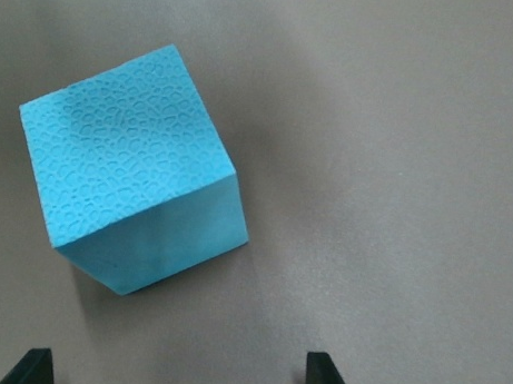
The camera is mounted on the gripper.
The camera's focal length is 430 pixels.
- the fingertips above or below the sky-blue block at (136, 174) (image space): below
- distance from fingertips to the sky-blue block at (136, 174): 7.5 centimetres
